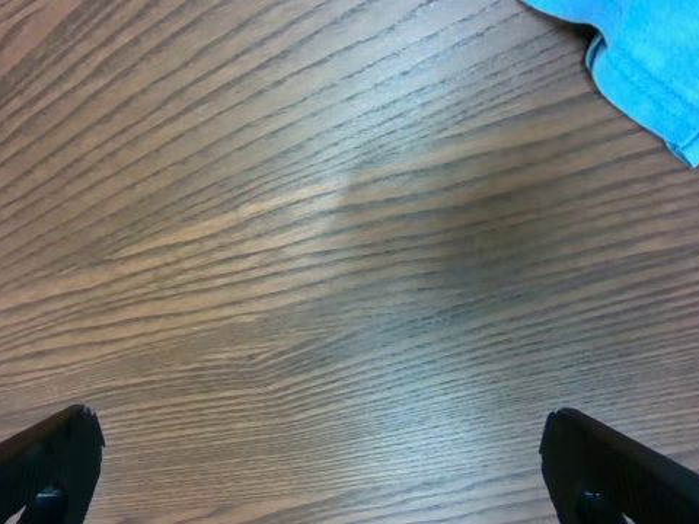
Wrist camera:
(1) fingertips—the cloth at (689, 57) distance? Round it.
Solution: 18 cm.
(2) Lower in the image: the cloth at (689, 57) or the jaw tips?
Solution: The jaw tips.
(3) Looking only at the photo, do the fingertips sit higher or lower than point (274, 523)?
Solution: Higher.
